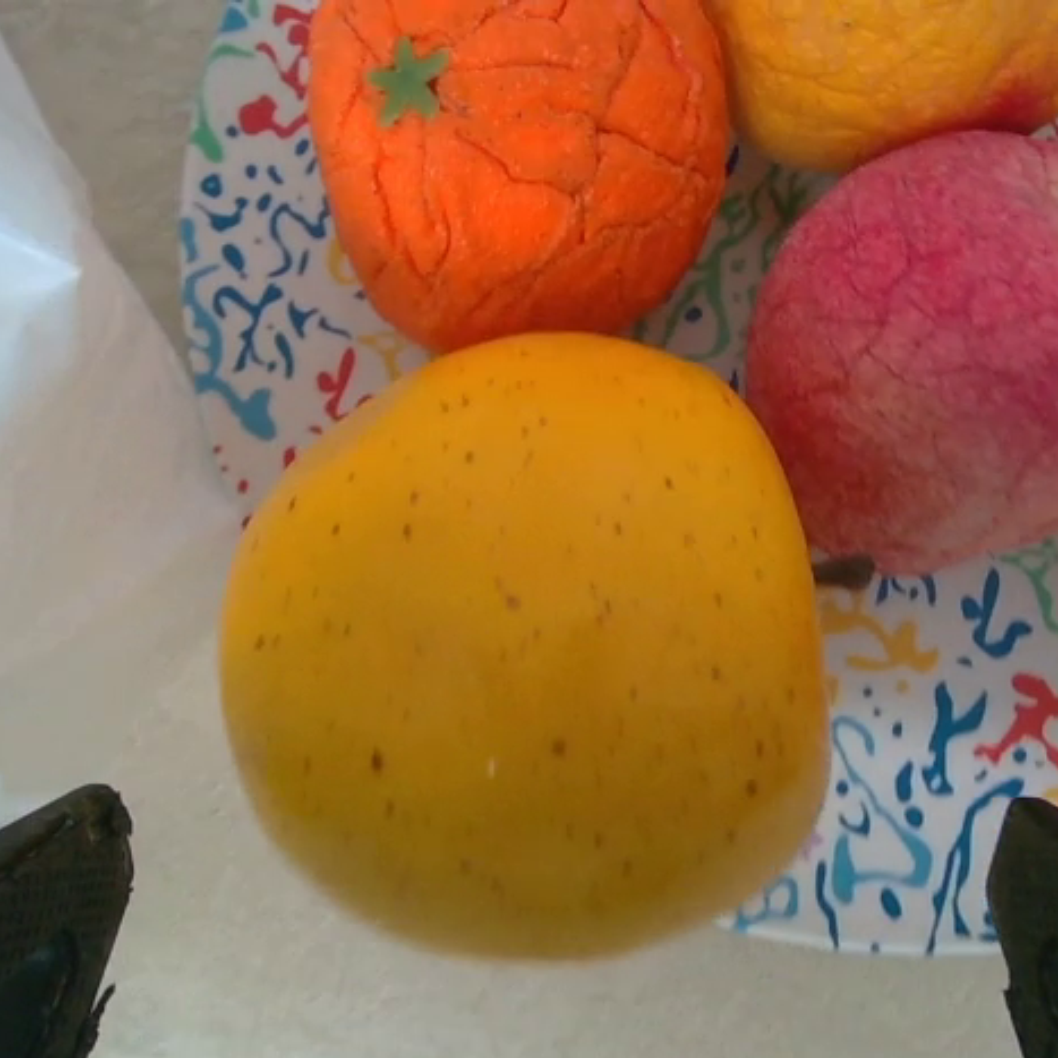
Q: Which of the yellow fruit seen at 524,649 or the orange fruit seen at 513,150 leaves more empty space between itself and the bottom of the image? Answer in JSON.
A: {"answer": "the orange fruit"}
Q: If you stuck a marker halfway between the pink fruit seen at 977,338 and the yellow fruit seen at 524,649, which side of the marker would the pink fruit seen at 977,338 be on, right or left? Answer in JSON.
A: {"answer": "right"}
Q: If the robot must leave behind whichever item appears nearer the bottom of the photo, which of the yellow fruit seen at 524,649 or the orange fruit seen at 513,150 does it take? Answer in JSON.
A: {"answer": "the orange fruit"}
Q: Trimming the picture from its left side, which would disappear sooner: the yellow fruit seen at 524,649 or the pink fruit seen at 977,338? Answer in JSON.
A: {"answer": "the yellow fruit"}
